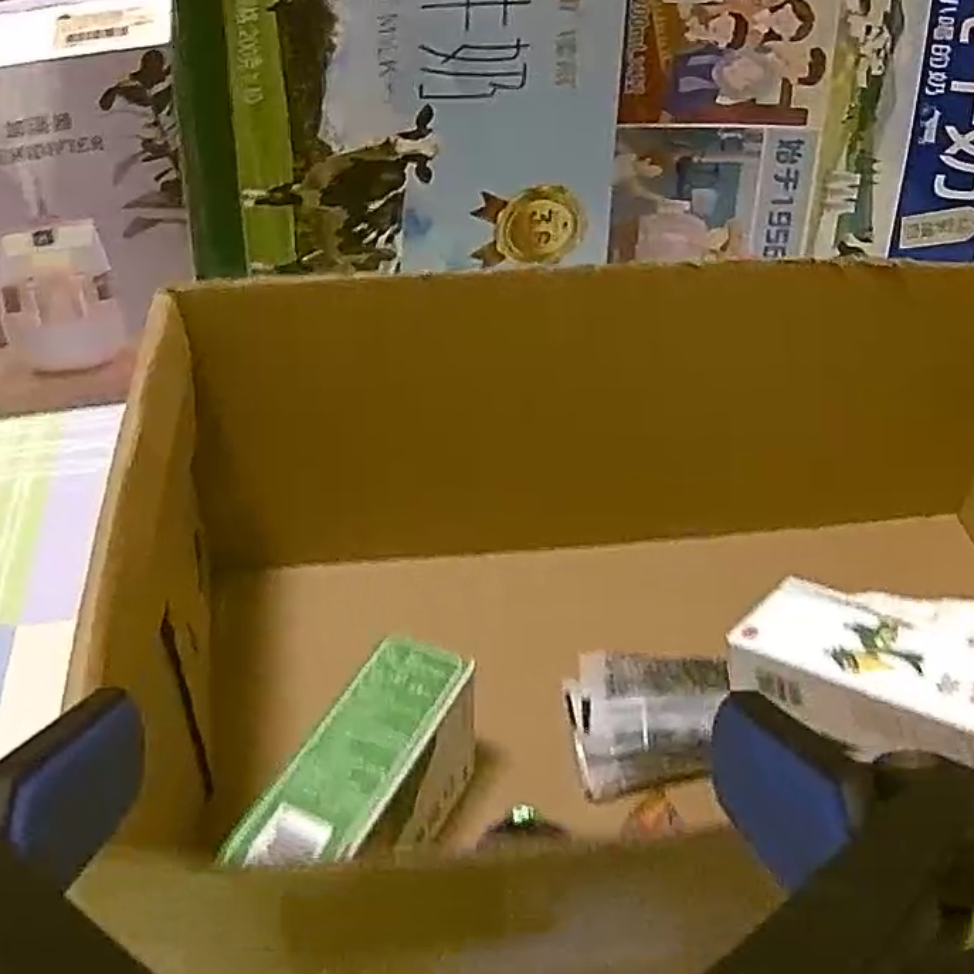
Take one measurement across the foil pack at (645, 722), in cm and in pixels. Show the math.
True span ≈ 4.7 cm
Edge pixels: (645, 654), (645, 791)
Span in pixels = 791 - 654 = 137 px
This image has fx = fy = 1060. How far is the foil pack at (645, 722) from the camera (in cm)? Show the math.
Depth = focal length × true span / span in pixels = 1060 × 4.7 / 137 = 36.4 cm
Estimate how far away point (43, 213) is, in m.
0.45
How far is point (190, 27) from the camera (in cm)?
41.0
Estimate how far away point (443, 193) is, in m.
0.49
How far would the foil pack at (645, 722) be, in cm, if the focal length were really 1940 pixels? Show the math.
Depth = focal length × true span / span in pixels = 1940 × 4.7 / 137 = 66.6 cm
